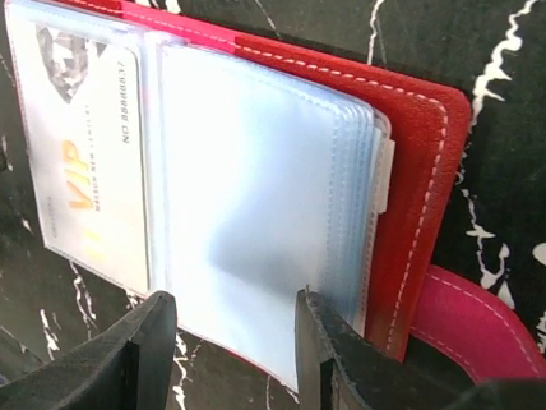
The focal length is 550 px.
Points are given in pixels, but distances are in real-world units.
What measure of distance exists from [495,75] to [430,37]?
0.015m

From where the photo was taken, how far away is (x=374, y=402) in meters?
0.071

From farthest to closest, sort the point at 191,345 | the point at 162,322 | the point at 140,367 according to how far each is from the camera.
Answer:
the point at 191,345
the point at 162,322
the point at 140,367

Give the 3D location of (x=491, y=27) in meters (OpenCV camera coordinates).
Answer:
(0.040, -0.032, 0.104)

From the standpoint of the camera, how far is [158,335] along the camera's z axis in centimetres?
12.3

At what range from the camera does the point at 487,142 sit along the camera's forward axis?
0.366ft

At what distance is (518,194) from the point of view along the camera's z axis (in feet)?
0.366

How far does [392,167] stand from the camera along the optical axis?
12.0 centimetres

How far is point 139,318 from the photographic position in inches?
4.60

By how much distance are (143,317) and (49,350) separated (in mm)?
206

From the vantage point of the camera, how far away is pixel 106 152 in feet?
0.569

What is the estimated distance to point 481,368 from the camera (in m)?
0.124

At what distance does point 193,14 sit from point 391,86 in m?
0.058

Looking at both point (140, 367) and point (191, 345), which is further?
point (191, 345)

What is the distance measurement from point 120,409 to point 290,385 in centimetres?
8.9

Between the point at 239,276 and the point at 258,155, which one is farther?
the point at 239,276

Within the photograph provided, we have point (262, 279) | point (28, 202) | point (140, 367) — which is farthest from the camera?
point (28, 202)

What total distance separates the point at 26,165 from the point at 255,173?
13.4 centimetres

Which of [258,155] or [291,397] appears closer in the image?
[258,155]

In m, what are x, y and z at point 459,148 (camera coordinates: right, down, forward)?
(0.037, -0.011, 0.112)

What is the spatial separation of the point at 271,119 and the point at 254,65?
0.045ft

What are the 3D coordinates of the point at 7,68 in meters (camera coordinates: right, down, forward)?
(-0.100, -0.051, 0.209)

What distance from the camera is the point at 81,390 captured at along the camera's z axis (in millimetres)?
78
